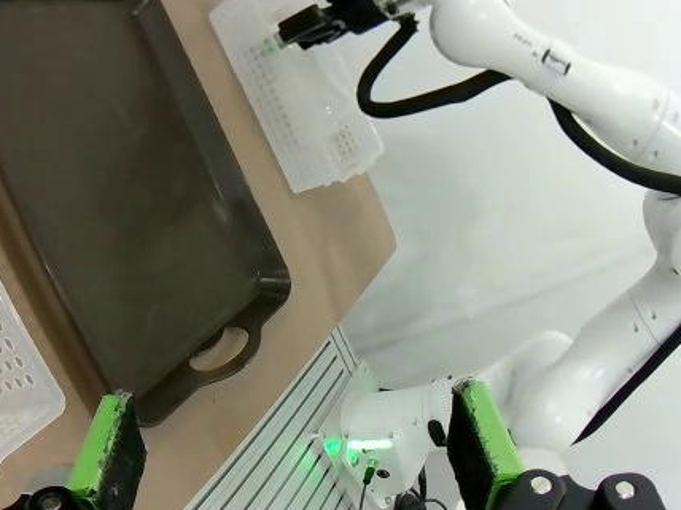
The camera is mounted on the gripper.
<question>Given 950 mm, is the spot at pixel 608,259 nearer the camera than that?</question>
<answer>no</answer>
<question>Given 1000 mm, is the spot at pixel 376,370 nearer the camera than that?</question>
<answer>no</answer>
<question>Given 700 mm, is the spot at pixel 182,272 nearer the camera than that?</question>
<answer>yes</answer>
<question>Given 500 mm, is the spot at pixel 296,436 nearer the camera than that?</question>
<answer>no</answer>
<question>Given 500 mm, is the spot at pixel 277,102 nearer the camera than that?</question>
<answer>no</answer>
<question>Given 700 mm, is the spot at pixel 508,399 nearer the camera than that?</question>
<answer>no</answer>
